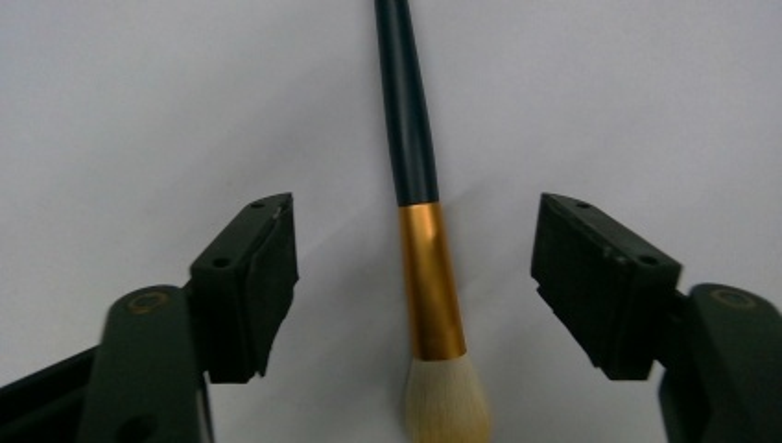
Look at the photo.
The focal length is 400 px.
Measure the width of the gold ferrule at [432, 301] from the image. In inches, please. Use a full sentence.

Side to side, the width of the gold ferrule at [432, 301] is about 0.5 in.

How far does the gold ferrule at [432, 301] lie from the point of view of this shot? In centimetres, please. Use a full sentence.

Measured from the camera, the gold ferrule at [432, 301] is 11.7 cm away.

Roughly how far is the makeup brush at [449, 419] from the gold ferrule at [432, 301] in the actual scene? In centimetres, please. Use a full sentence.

The real-world distance between the makeup brush at [449, 419] and the gold ferrule at [432, 301] is approximately 3.5 cm.

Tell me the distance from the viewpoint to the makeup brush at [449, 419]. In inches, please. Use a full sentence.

The range from the camera to the makeup brush at [449, 419] is 4.6 in.

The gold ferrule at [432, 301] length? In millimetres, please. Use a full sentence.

The longest measurement of the gold ferrule at [432, 301] is around 46 mm.

